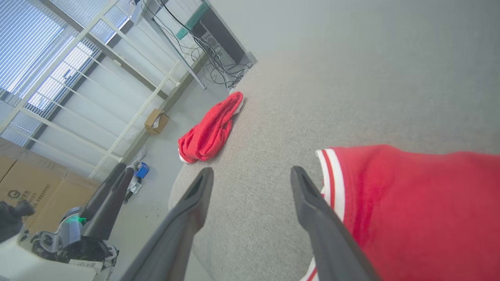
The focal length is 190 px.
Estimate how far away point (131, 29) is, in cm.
215.3
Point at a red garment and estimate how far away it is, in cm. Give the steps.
Position in the image: (202, 143)
Edge pixels: (203, 117), (225, 140)
Size in the image = √((225 - 203)² + (140 - 117)²) = 32 px
True size ≈ 6.2 cm
Distance = focal length × true size / size in the image = 190 × 6.2 / 32 = 36.8 cm
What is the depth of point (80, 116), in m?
2.110
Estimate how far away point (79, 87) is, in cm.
203.2
